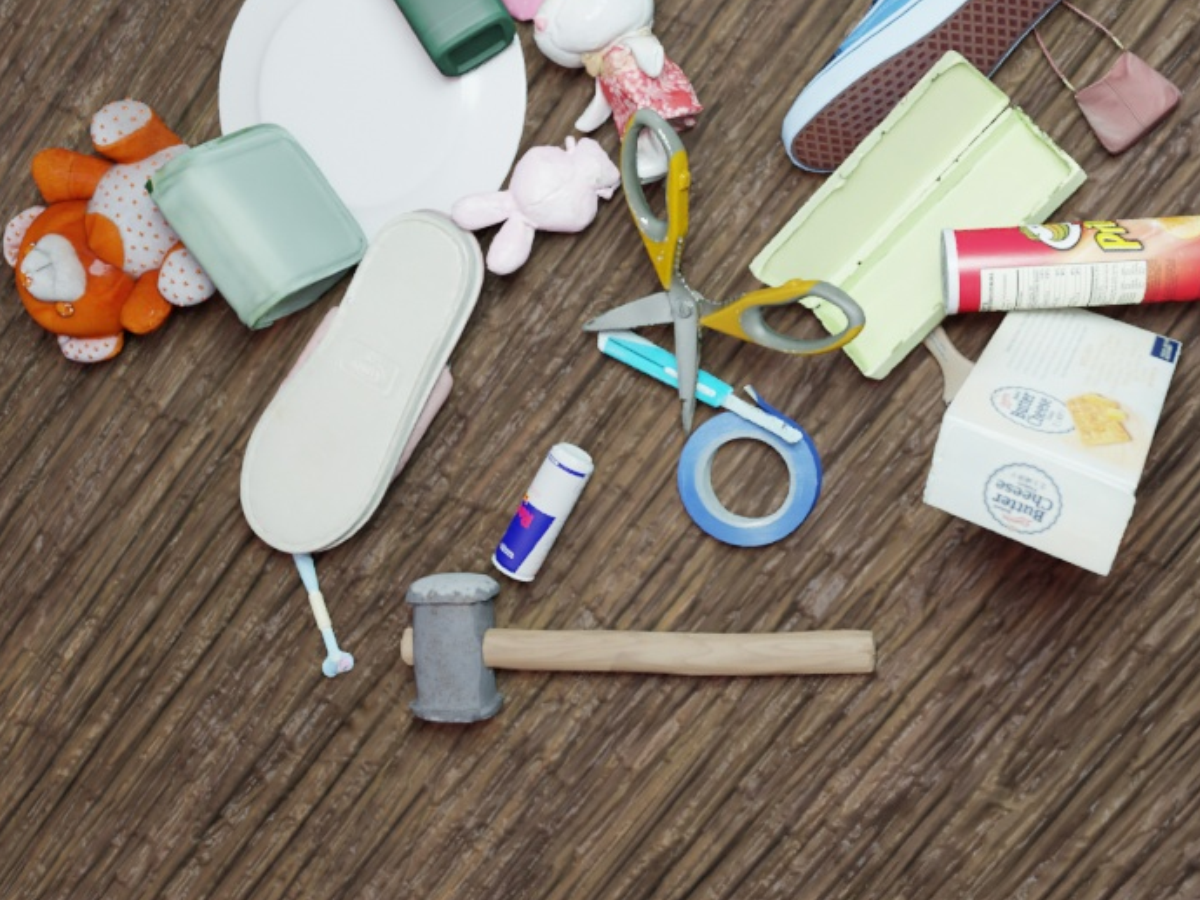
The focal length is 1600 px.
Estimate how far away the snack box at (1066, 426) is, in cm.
90.7
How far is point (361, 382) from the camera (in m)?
1.089
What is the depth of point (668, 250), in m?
0.994
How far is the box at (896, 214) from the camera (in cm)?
100.1
